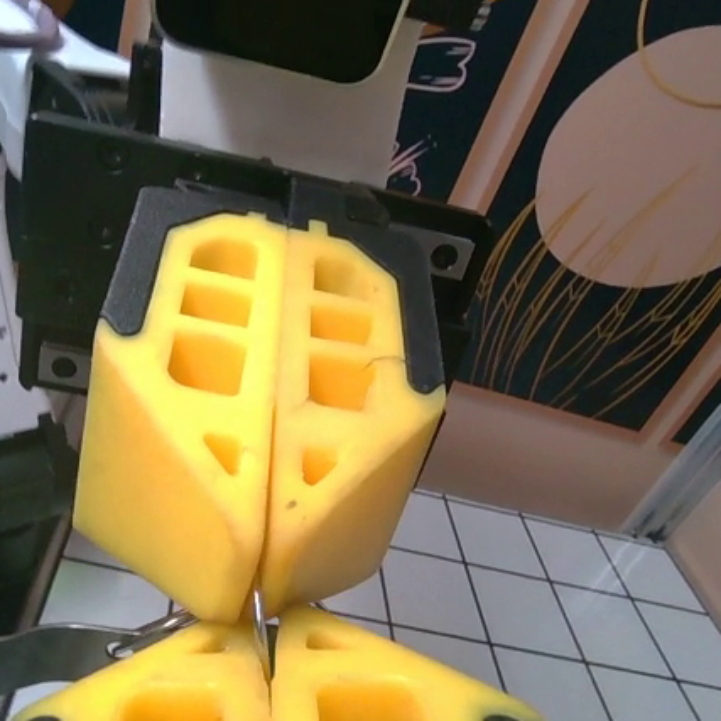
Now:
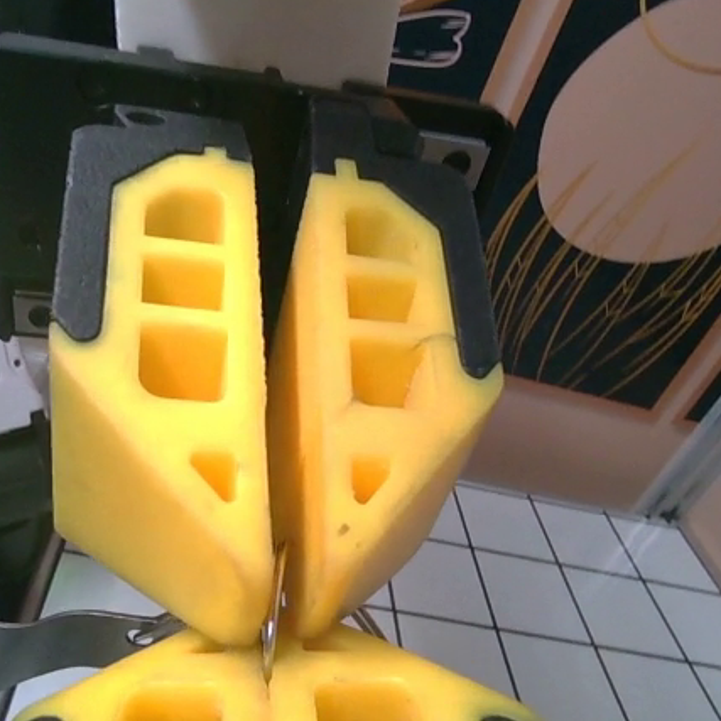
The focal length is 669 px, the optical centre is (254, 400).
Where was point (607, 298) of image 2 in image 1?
[599, 320]
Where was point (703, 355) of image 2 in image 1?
[690, 379]
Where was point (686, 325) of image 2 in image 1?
[675, 349]
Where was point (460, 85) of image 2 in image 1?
[462, 111]
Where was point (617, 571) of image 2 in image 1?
[605, 589]
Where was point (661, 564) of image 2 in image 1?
[648, 583]
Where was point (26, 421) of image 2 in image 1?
[33, 423]
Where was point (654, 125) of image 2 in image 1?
[648, 155]
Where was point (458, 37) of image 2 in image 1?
[463, 64]
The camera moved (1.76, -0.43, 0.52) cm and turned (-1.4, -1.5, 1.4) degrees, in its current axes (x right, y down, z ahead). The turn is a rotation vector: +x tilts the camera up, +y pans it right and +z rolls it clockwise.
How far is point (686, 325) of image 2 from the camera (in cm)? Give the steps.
In image 1: (675, 349)
Lens distortion: small
With the camera's turn undone = (675, 349) rotated by (1.4, 1.5, -1.4) degrees = (699, 321)
Disparity in x = 699 − 686 = 13 px
Pixels from centre = 699 − 254 = 445 px
Depth = (focal length × move right − pixels from centre × move ahead) ÷ disparity = (669 × 1.76 − 445 × 0.52) ÷ 13 = (1177.44 − 231.4) ÷ 13 = 946.04 ÷ 13 = 72.8 cm
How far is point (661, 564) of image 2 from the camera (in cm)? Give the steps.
In image 1: (648, 583)
Lens distortion: small
With the camera's turn undone = (648, 583) rotated by (1.4, 1.5, -1.4) degrees = (674, 558)
Disparity in x = 674 − 661 = 13 px
Pixels from centre = 674 − 254 = 420 px
Depth = (focal length × move right − pixels from centre × move ahead) ÷ disparity = (669 × 1.76 − 420 × 0.52) ÷ 13 = (1177.44 − 218.4) ÷ 13 = 959.04 ÷ 13 = 73.8 cm
